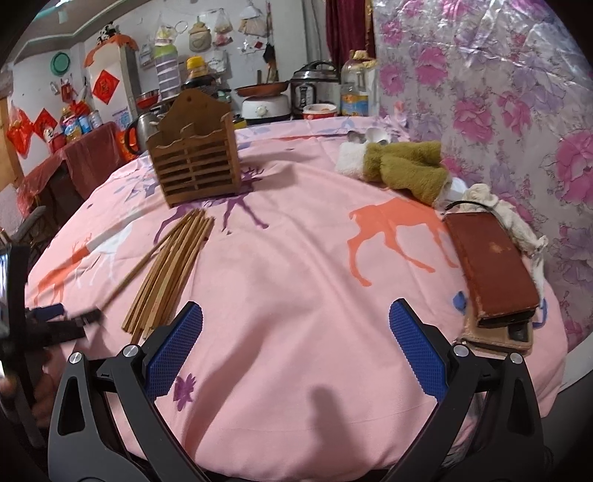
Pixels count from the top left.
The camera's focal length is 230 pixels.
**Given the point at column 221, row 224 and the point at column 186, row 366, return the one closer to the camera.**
the point at column 186, row 366

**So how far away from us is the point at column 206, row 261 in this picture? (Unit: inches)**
10.0 inches

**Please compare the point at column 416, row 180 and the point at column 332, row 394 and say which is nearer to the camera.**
the point at column 332, row 394

